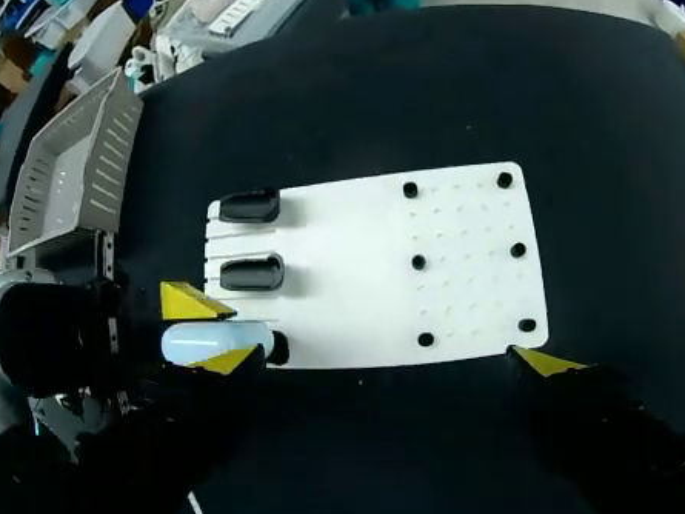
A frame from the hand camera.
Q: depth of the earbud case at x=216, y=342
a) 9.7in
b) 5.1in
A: b
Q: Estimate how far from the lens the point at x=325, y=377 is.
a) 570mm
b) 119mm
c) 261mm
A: c
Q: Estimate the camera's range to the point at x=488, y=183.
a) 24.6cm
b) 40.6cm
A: a
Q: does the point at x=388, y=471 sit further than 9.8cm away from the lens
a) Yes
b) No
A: a
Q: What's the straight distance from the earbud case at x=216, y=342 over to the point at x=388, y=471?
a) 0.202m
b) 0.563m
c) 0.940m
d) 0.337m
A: a
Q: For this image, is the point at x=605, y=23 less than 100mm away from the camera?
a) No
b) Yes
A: a
